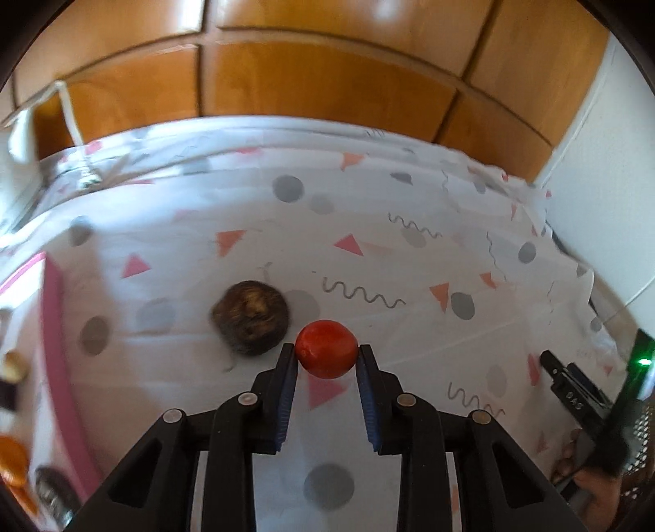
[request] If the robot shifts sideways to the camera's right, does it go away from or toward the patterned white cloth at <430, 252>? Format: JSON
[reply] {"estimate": "toward"}
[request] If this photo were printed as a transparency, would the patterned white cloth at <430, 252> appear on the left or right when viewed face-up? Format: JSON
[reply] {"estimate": "right"}
